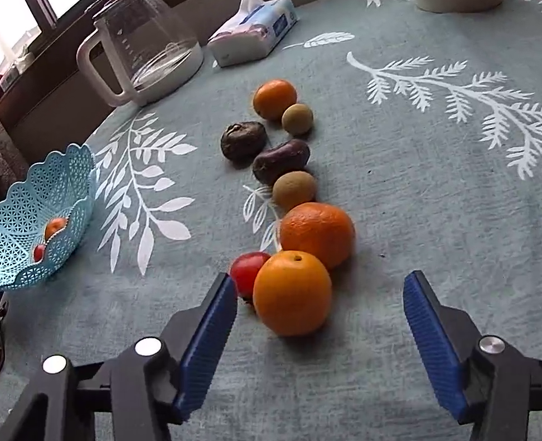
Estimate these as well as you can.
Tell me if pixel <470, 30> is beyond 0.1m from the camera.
yes
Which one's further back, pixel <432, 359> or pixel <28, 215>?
pixel <28, 215>
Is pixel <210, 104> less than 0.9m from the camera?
yes
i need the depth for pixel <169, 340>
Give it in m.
0.086
